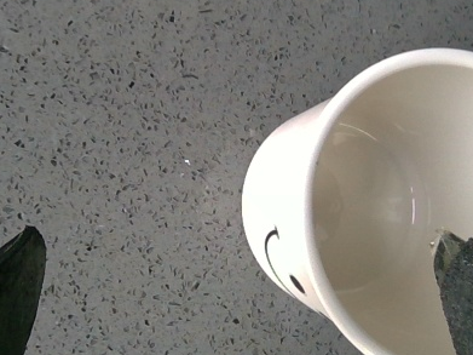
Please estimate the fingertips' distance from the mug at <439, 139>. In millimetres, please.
118 millimetres
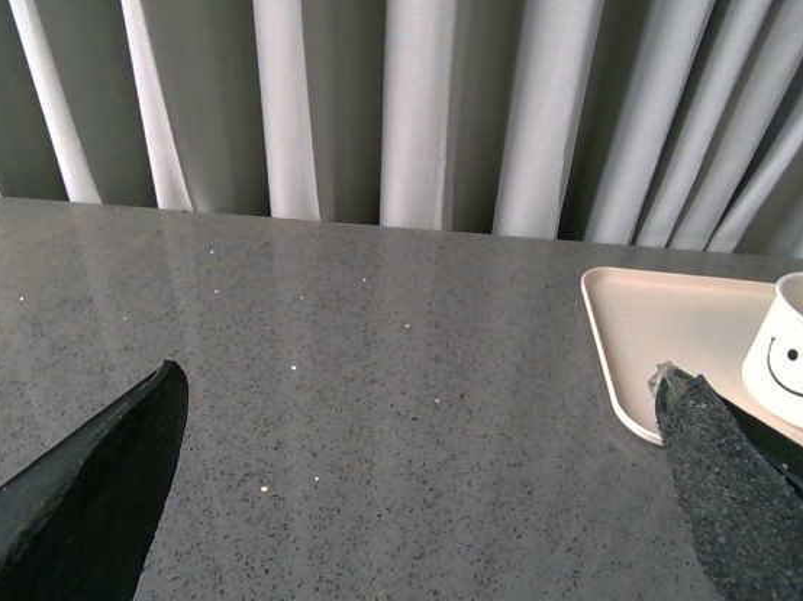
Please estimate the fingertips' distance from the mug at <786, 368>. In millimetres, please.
426 millimetres
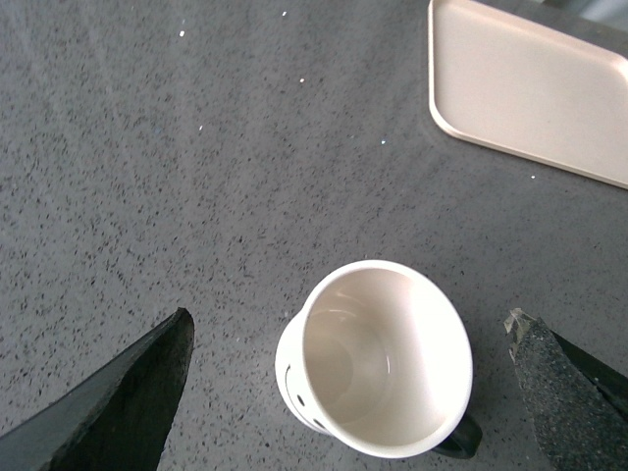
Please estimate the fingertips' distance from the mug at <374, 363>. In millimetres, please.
183 millimetres
